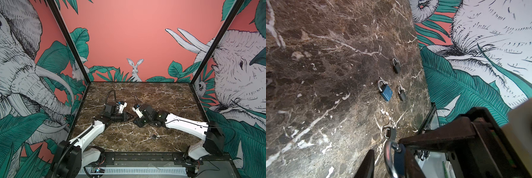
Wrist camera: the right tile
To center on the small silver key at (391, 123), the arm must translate right.
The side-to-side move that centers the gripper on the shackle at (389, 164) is 2 mm to the right.
